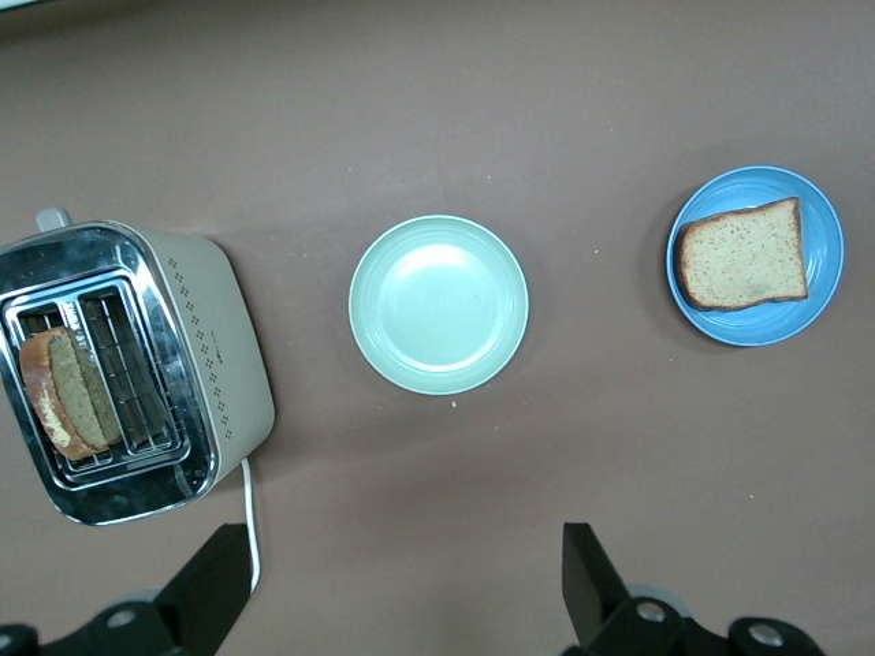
Input: Tell me whether the toaster is above or below the gripper axis in the wrist view, and how far. No need to be exact.
Output: 14 mm up.
Input: I'm aiming for the toaster: left or right from here?
Output: Left.
Input: pointing line of jaws within 30 mm of the pale green plate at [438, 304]
Output: No.
Input: How far forward, along the gripper's axis, is the pale green plate from the tips of the jaws? No need to be exact.
Output: 442 mm.
Input: fingertips to the toaster, forward component along the approach axis only? No need to be exact.
Output: 329 mm.
